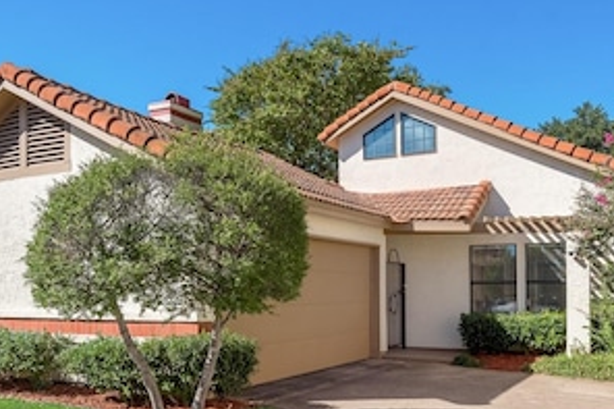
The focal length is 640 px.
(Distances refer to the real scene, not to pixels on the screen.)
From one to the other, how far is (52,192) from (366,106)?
1117 cm

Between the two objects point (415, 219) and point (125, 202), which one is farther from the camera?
point (415, 219)

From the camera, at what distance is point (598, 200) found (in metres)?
12.0

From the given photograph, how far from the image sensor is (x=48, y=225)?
20.3 ft

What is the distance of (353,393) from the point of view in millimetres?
9296

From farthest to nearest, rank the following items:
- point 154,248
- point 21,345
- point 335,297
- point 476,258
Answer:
point 476,258
point 335,297
point 21,345
point 154,248

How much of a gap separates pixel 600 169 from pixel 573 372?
14.1 feet

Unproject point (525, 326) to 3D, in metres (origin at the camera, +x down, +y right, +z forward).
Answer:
(2.53, 4.50, 12.99)

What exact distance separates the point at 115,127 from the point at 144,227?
3227 mm

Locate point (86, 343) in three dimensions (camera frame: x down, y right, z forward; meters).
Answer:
(1.85, -2.92, 8.40)

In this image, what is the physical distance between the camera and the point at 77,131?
9727 mm

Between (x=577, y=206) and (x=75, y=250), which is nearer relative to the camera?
(x=75, y=250)

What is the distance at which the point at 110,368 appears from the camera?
7960 millimetres

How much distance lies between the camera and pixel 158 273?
5.88m

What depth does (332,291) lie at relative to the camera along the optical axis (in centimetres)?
1173

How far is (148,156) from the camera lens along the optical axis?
20.9 ft

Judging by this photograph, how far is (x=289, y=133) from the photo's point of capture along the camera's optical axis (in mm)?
28724

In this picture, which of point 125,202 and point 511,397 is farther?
point 511,397

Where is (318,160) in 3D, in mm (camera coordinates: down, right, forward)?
(-1888, 533, 29859)

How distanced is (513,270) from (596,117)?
5081 cm

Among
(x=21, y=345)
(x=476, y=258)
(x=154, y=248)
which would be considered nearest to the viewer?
(x=154, y=248)

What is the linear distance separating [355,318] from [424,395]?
3.59 meters

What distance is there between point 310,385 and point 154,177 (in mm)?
5188
